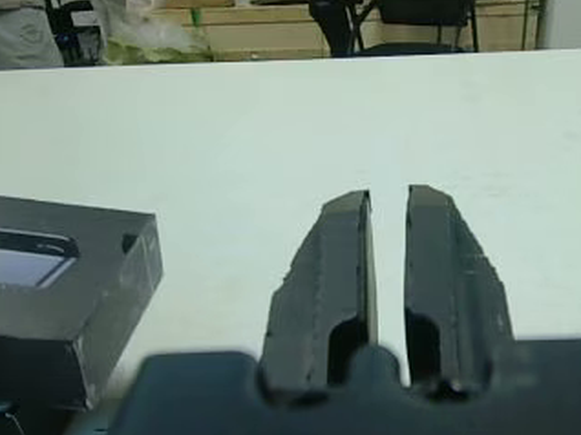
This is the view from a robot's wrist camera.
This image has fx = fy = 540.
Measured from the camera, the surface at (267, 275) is 25.0 cm away.
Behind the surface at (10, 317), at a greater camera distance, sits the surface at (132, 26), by 250.7 cm.
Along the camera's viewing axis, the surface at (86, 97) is 58.2 cm out.
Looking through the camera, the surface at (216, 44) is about 283.7 cm away.
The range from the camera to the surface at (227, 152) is 40.5 cm.
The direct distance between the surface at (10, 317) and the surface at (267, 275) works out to 11.4 cm.
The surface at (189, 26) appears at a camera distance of 282.5 cm.
